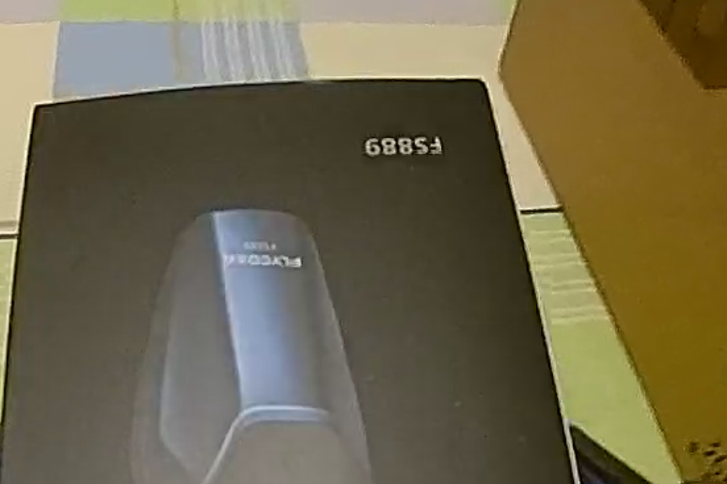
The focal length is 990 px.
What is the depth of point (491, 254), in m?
0.142
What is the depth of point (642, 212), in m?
0.420
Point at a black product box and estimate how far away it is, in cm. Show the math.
Pixel: (287, 472)
Edge pixels: (6, 401), (559, 408)
Size in pixels = √((559 - 6)² + (408 - 401)²) = 553 px
Physical size ≈ 7.5 cm
Depth = focal length × physical size / size in pixels = 990 × 7.5 / 553 = 13.4 cm
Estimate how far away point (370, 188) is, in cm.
14.8
